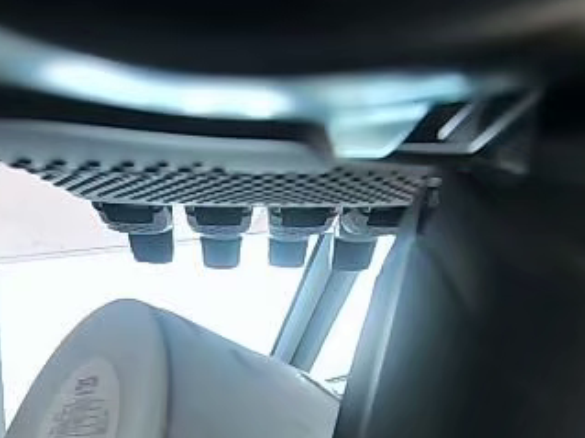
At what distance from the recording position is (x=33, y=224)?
915 mm

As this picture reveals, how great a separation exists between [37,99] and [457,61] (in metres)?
0.040

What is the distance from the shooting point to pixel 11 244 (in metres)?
0.910

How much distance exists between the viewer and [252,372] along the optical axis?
0.092m

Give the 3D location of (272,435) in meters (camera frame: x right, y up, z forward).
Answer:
(-0.003, -0.036, 0.087)

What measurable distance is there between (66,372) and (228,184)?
60 millimetres

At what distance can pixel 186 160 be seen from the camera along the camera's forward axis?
6.9cm

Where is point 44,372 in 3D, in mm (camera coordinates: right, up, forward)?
(-58, -35, 119)

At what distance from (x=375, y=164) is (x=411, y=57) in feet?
0.051

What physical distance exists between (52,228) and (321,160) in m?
0.968

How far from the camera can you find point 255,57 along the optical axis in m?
0.053

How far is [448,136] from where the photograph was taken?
0.062 m

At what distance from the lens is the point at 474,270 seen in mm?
55

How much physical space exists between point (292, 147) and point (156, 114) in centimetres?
1.5

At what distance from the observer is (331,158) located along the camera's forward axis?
66mm

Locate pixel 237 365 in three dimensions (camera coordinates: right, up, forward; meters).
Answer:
(-0.009, -0.025, 0.092)

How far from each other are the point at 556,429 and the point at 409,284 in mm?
20

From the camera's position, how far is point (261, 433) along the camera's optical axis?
0.283ft
